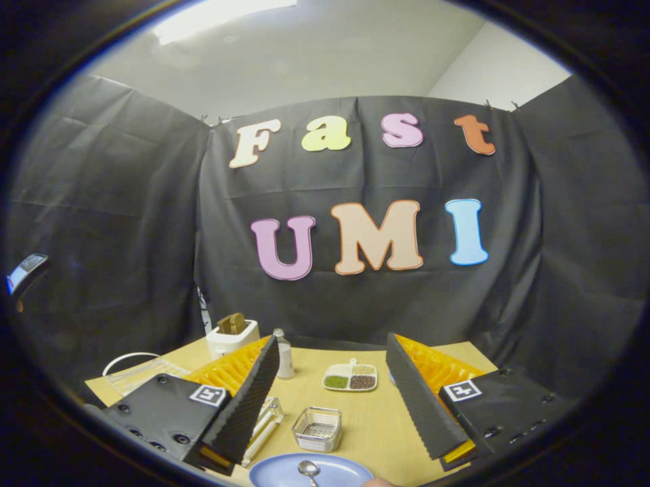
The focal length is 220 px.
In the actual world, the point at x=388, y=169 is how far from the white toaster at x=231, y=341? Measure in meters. That's roughly 0.904 meters.
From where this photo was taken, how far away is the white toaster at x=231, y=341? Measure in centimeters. The camera is 51.5 centimeters from the white toaster at x=231, y=341.
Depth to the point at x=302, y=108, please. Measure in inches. The camera is 39.0 inches from the point at x=302, y=108.
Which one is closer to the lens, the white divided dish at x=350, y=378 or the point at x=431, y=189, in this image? It's the white divided dish at x=350, y=378.
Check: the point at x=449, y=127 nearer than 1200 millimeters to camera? Yes
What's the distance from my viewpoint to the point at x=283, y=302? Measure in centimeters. About 91.6 centimeters from the camera.
